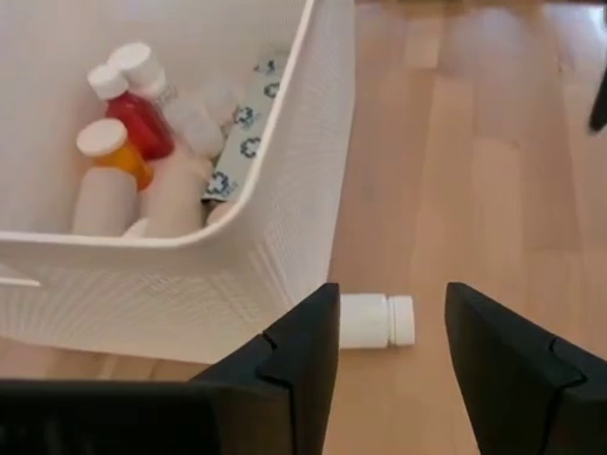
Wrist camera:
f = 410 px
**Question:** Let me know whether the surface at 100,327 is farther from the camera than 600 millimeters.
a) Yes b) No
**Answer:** b

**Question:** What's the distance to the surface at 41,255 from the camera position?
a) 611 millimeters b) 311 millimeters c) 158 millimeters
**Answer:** c

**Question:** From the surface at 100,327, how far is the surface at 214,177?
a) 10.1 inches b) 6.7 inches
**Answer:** b

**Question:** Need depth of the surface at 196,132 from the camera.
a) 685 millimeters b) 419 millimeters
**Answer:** b

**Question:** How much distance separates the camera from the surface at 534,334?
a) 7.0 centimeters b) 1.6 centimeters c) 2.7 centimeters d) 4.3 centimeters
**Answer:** a

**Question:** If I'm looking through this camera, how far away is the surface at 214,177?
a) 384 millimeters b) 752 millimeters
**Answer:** a

